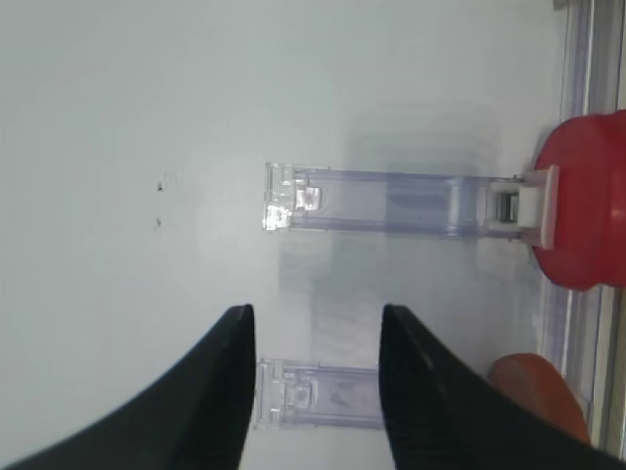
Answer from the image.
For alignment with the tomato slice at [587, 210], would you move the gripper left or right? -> Right
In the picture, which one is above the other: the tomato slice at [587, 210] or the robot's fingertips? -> The tomato slice at [587, 210]
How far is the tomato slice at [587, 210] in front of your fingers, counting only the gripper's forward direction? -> 8.8 centimetres
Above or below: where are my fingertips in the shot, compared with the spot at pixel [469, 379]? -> Above
